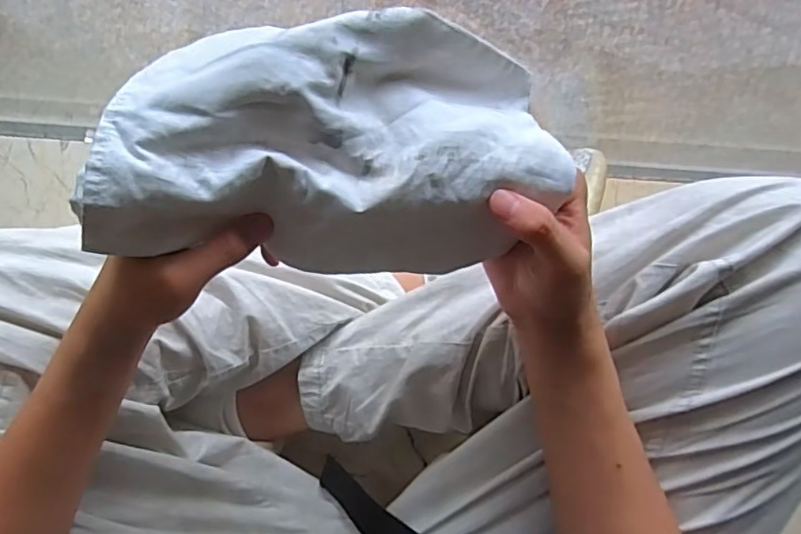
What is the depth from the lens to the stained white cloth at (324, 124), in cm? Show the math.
Opposite edges: (75, 181), (576, 178)
Physical span across the view ~ 27.0 cm
Span in the image = sqrt((576 - 75)**2 + (181 - 178)**2) = 501 px
Focal length ~ 570 px
Distance = focal length * physical span / span in the image = 570 * 27.0 / 501 = 30.7 cm
